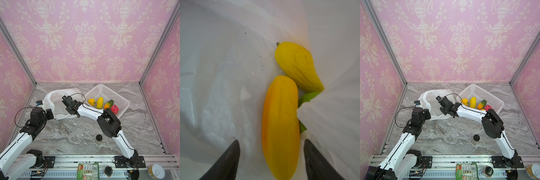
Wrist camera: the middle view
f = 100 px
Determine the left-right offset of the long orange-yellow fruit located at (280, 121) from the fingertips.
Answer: Right 1.4 centimeters
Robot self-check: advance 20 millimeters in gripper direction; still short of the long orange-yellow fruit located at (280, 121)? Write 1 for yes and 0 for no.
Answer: 1
